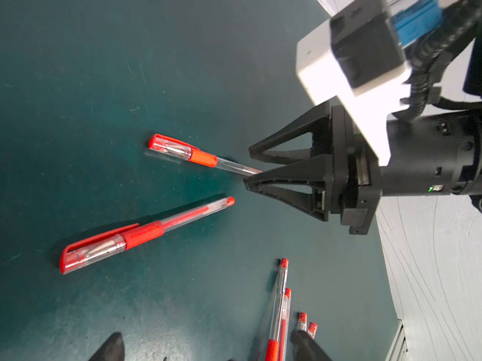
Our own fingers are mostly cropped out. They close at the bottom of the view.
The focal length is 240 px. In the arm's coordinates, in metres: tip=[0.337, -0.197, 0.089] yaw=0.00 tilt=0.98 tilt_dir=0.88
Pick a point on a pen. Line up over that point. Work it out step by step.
Pen: pixel (110, 243)
Spot straight below the gripper: (119, 318)
Offset right in the image ~ -0.012 m
Offset up in the image ~ 0.042 m
Image right, in the arm's axes = (cos(yaw), sin(yaw)) = (cos(0.00), sin(0.00)) = (1.000, 0.000)
Image up, in the arm's axes = (-sin(yaw), cos(yaw)) = (0.000, 1.000)
Move = offset right * image right + offset up * image up = -0.012 * (1.000, 0.000) + 0.042 * (0.000, 1.000) = (-0.012, 0.042) m
New position = tip + move = (0.337, -0.197) + (-0.012, 0.042) = (0.325, -0.155) m
Length of the move = sqrt((-0.012)**2 + 0.042**2) = 0.044 m
Already lined up (within 0.02 m)? 0.044 >= 0.02, so no
